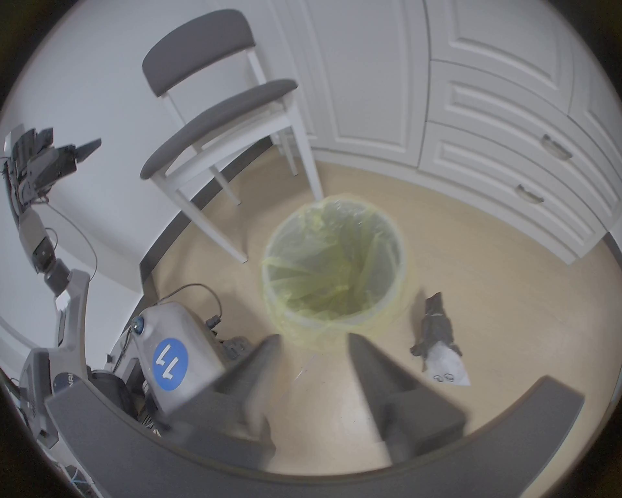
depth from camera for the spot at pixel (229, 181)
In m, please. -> 0.997 m
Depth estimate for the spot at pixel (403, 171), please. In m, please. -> 0.577 m
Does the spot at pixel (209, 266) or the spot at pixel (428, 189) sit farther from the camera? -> the spot at pixel (209, 266)
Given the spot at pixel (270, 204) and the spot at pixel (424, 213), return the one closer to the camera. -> the spot at pixel (424, 213)
